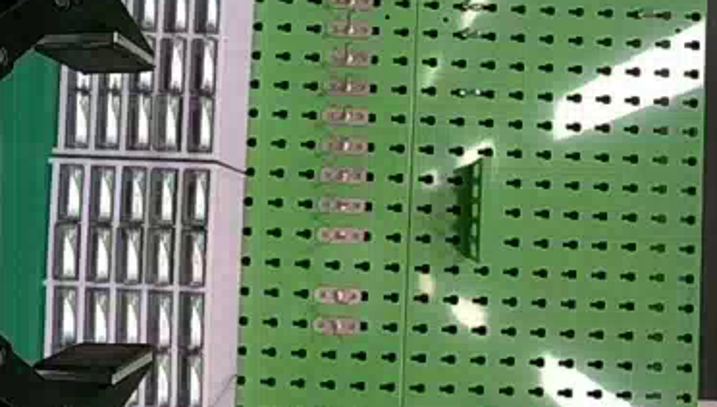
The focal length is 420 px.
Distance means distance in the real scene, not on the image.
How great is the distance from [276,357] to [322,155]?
1.137 ft

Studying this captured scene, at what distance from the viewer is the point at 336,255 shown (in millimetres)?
694

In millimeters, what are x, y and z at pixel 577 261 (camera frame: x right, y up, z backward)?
(367, -97, -705)

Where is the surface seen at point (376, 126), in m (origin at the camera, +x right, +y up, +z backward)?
(0.030, 0.130, -0.704)

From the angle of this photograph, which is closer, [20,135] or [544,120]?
[20,135]

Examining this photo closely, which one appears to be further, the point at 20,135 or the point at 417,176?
the point at 417,176

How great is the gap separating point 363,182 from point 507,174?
9.59 inches

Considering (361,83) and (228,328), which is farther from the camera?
(361,83)

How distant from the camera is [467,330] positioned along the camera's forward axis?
69.5cm

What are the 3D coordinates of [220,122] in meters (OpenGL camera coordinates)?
(-0.186, 0.109, -0.556)

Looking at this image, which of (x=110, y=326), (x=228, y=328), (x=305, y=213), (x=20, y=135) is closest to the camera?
(x=20, y=135)

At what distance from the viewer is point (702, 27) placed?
72.1 centimetres

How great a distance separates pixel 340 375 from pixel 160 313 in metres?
0.31

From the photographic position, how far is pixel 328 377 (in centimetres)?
68.6

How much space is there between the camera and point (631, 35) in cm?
72.0

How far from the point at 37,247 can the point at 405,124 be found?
0.56m

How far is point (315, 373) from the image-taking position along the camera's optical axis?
0.69 meters

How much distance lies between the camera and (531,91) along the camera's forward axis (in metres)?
0.71

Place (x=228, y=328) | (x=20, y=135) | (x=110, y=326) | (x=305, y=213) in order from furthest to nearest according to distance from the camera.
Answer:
(x=305, y=213)
(x=228, y=328)
(x=110, y=326)
(x=20, y=135)

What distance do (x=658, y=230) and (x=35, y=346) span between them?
95.2cm

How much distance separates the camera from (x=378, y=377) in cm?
68.9

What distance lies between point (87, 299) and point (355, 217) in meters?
0.40

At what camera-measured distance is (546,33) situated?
717 mm
